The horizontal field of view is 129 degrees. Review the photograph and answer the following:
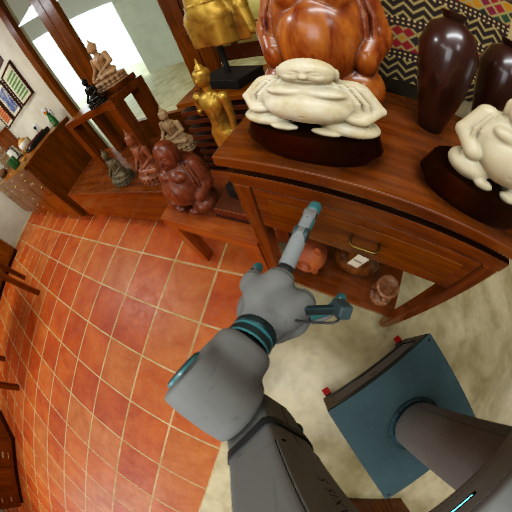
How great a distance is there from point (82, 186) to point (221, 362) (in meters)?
1.812

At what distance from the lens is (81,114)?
0.824 m

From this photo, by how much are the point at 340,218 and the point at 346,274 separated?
619 mm

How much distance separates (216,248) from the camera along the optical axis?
1.311 meters

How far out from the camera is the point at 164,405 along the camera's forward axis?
976 millimetres

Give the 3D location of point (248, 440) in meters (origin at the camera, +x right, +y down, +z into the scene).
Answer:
(-0.006, 0.149, 0.141)

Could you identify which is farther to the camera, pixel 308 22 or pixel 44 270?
pixel 44 270

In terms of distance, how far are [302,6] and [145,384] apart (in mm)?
1585

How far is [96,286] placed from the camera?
1.417 meters

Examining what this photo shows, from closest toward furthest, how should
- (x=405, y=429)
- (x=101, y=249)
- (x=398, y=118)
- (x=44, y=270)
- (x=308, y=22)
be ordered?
(x=308, y=22)
(x=398, y=118)
(x=405, y=429)
(x=101, y=249)
(x=44, y=270)

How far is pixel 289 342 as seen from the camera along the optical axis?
100.9 centimetres

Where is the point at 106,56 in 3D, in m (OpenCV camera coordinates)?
(-0.719, -0.959, 0.612)

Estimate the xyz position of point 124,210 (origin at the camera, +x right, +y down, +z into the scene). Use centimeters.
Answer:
(-89.1, -30.8, 134.0)

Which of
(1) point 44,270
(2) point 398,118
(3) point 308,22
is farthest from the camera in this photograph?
(1) point 44,270

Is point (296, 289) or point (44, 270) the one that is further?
point (44, 270)

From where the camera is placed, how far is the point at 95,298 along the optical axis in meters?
1.375

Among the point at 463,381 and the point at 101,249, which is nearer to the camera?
the point at 463,381

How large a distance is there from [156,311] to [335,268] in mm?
1013

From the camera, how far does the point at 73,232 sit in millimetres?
1797

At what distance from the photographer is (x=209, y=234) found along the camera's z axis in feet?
2.810

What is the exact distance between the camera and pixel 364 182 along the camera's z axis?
290 millimetres

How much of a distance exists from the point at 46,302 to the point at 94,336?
95.9 centimetres

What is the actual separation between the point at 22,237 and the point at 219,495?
167.85 inches
